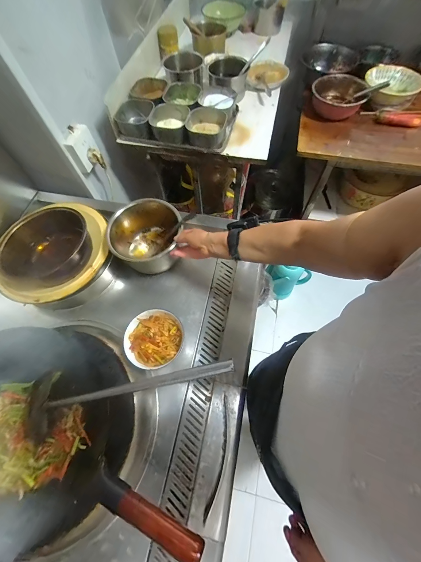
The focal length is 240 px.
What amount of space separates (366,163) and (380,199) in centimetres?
33.9

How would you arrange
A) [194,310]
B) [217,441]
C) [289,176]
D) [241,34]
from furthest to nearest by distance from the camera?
[289,176] → [241,34] → [194,310] → [217,441]

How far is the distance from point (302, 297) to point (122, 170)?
966 millimetres

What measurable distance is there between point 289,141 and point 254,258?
3.072ft

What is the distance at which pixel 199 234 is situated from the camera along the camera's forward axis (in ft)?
1.700

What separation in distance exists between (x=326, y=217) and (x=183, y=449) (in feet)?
3.666

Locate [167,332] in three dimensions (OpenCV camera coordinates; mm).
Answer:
(-100, 120, 546)

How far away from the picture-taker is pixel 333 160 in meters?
0.850

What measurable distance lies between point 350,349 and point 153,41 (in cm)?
110.9

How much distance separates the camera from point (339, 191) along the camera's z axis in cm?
114.2

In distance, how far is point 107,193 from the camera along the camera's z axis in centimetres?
80.4

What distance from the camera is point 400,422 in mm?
179

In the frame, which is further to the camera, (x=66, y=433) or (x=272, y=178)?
(x=272, y=178)

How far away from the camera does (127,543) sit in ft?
1.444

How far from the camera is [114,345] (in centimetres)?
57.5

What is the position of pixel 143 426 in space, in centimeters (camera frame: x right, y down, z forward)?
(-14.4, 31.2, 50.5)

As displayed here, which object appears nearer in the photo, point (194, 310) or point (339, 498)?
point (339, 498)

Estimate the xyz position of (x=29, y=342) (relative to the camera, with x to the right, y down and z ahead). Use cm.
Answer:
(-35.1, 11.9, 45.7)

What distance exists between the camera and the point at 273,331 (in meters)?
1.296

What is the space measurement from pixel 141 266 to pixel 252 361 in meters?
0.845

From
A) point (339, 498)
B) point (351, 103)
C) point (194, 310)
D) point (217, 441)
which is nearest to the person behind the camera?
point (339, 498)

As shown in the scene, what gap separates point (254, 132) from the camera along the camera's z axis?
2.799ft
